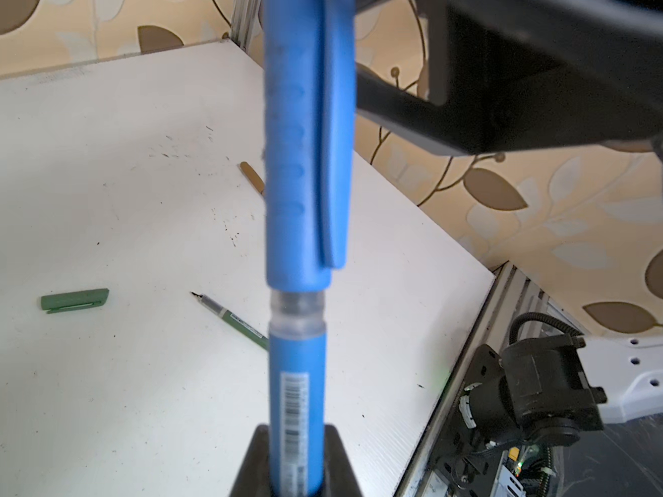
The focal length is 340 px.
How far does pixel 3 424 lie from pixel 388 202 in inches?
22.25

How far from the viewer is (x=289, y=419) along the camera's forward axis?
0.064 m

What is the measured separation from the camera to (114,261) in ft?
1.179

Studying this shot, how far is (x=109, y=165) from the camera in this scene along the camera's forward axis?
42.5cm

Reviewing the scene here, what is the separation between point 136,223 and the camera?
1.300 ft

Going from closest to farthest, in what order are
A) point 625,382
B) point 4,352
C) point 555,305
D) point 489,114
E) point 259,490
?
point 259,490 < point 489,114 < point 4,352 < point 625,382 < point 555,305

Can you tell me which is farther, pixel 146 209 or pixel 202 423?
pixel 146 209

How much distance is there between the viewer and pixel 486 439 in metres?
0.411

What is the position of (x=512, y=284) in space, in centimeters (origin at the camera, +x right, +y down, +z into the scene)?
(31.5, 6.0, 63.6)

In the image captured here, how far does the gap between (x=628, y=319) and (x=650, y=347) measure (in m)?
0.359

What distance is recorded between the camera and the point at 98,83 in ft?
1.632

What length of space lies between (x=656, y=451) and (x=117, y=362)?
0.740m

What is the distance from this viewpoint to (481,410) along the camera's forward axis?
40.6cm

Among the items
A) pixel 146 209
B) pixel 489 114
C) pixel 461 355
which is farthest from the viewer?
pixel 461 355

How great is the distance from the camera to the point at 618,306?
614 mm

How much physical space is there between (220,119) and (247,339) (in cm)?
37.1

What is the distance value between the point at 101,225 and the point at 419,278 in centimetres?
44.9

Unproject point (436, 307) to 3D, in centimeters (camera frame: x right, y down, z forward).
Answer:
(15.5, 8.3, 53.1)

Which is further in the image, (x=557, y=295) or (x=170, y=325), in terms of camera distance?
(x=557, y=295)

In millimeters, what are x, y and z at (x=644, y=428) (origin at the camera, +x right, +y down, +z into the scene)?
(470, 256, 563)

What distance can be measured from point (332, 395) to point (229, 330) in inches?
5.35

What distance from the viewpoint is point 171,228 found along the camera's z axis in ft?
1.355

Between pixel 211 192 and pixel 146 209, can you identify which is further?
pixel 211 192
